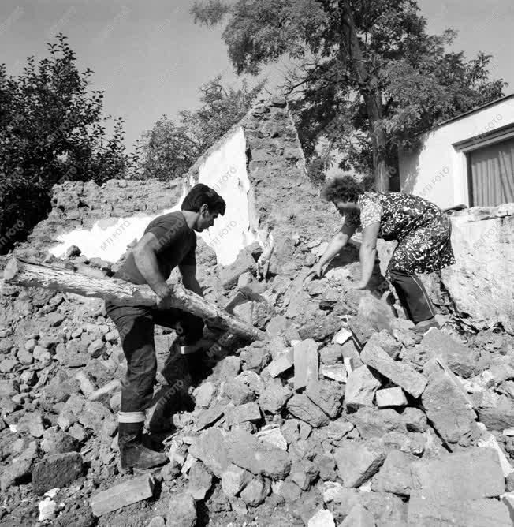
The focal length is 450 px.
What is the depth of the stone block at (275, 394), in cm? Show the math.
Endpoints: (281, 382), (261, 410)
Real span ≈ 23.1 cm
Span in the image = √((281 - 261)² + (410 - 382)²) = 34 px
Distance from the camera = focal length · real span / span in the image = 450 · 23.1 / 34 = 305.7 cm
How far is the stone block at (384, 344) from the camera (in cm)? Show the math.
Endpoints: (374, 332), (399, 353)
Real span ≈ 21.4 cm
Span in the image = √((399 - 374)² + (353 - 332)²) = 33 px
Distance from the camera = focal length · real span / span in the image = 450 · 21.4 / 33 = 291.8 cm
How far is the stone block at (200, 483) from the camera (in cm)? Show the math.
Endpoints: (201, 462), (197, 501)
Real span ≈ 22.6 cm
Span in the image = √((201 - 197)² + (501 - 462)²) = 39 px
Distance from the camera = focal length · real span / span in the image = 450 · 22.6 / 39 = 260.8 cm
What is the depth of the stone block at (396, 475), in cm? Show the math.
Endpoints: (397, 450), (390, 493)
Real span ≈ 22.5 cm
Span in the image = √((397 - 390)² + (493 - 450)²) = 44 px
Distance from the camera = focal length · real span / span in the image = 450 · 22.5 / 44 = 230.1 cm
